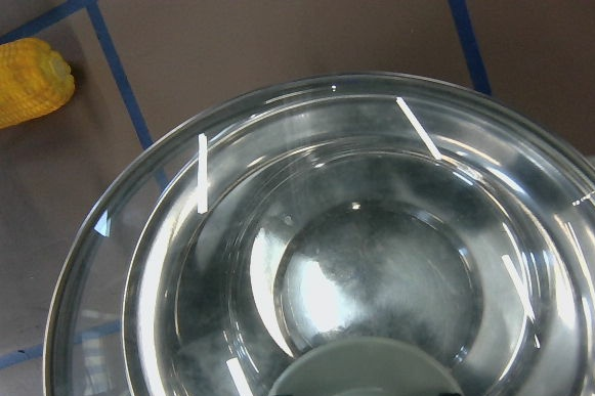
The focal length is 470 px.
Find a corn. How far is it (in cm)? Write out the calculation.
Pixel: (37, 84)
Edges: (37, 39), (37, 117)
Span in the image = 117 - 39 = 78 px
Real span ≈ 5.3 cm
Depth = focal length * real span / span in the image = 470 * 5.3 / 78 = 31.9 cm
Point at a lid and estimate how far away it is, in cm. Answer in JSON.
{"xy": [396, 207], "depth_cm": 28.3}
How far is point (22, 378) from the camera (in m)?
0.42
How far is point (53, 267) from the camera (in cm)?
39.4
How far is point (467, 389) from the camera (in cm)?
28.0
